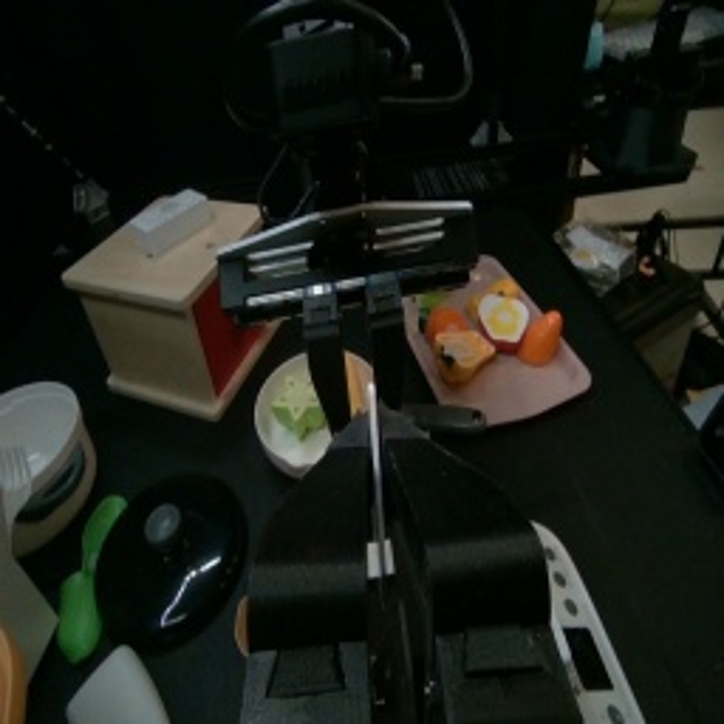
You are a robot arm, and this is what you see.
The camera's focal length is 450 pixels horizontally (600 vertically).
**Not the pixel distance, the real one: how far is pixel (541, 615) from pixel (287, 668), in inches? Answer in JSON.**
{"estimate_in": 1.6}

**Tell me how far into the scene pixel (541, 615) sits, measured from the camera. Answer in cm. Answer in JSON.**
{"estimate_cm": 7.3}

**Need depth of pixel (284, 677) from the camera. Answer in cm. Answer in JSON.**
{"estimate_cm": 6.9}

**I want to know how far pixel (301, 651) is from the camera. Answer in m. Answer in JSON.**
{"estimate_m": 0.070}

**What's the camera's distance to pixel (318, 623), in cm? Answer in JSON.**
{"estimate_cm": 7.0}

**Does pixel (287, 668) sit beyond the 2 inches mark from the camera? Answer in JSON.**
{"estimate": true}

